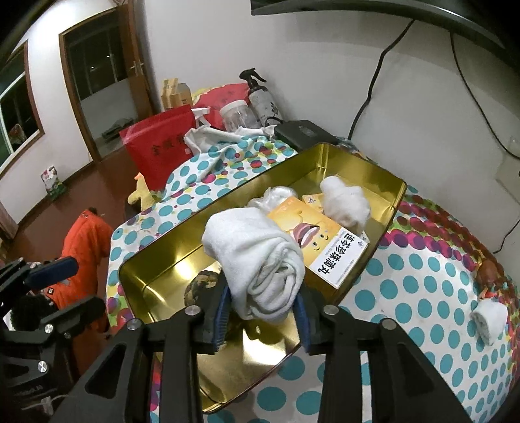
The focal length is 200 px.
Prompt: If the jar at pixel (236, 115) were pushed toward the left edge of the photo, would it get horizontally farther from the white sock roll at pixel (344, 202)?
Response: yes

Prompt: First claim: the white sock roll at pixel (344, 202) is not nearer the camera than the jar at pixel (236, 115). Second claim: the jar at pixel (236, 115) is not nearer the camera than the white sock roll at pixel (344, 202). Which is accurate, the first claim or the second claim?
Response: the second claim

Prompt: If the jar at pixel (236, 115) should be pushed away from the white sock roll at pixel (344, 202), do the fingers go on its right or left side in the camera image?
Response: right

